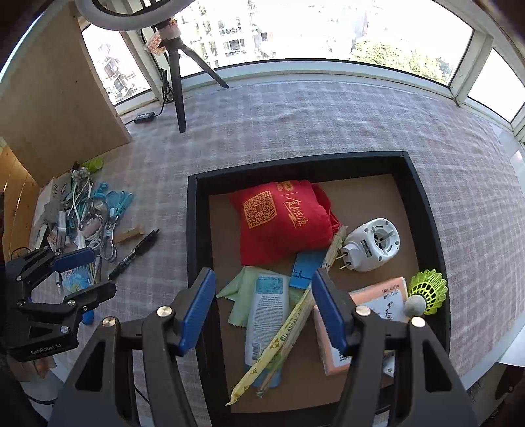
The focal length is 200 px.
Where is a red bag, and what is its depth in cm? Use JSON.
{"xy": [283, 218], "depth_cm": 21.7}
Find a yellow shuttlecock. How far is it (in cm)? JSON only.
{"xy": [429, 285], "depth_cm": 16.7}
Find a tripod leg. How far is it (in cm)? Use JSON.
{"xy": [201, 61], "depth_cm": 28.9}
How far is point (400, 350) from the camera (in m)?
0.056
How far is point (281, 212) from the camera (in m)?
0.219
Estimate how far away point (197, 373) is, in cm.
21.1
